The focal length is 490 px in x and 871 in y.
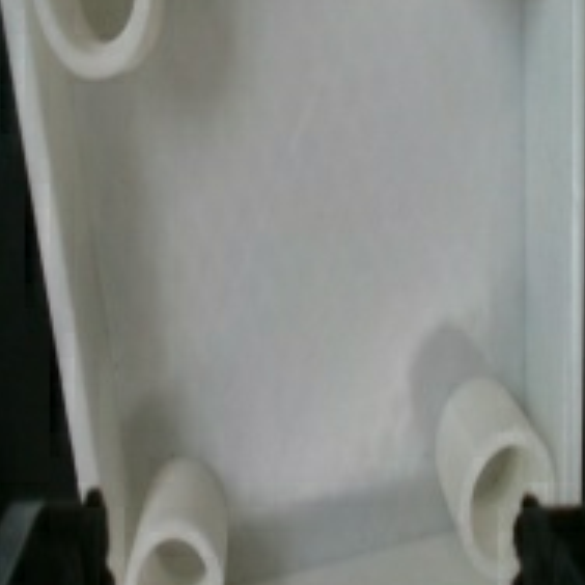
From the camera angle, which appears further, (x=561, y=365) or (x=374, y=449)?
(x=374, y=449)

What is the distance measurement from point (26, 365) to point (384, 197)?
13.4 cm

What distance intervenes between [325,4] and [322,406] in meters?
0.082

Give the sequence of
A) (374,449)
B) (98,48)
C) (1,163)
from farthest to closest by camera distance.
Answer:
(374,449) > (1,163) > (98,48)

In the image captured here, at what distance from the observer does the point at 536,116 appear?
0.561 ft

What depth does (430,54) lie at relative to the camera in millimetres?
170

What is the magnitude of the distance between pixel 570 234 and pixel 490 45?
1.75 inches

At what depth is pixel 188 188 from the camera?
17.0 cm

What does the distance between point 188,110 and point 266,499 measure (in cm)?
8.8

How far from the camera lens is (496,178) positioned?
17.9 cm

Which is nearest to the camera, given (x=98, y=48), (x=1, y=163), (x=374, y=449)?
(x=98, y=48)

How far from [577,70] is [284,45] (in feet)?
0.304

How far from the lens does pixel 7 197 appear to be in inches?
6.55

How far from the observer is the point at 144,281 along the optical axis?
17.4 centimetres

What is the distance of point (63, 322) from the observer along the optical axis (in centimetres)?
14.7

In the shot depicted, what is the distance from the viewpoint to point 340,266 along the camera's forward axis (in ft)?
0.588

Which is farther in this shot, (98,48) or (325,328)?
(325,328)

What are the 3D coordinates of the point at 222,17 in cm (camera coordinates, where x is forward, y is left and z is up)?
(16.2, 2.3, 5.2)

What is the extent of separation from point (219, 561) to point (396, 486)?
0.236 ft

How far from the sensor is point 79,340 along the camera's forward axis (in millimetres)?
151

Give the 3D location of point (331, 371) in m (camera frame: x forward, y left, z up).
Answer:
(0.186, -0.015, -0.017)

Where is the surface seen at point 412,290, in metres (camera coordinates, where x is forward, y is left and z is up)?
(0.183, -0.044, 0.000)

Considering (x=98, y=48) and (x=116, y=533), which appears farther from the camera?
(x=116, y=533)
